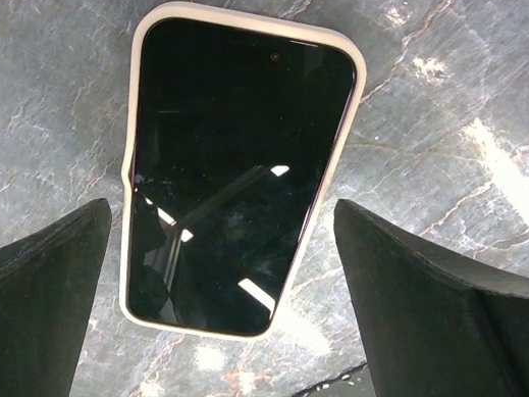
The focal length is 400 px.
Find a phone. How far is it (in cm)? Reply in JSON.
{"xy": [233, 172], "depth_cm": 14.7}
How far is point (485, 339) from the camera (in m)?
0.063
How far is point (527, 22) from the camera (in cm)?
12.8
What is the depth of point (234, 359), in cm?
22.4
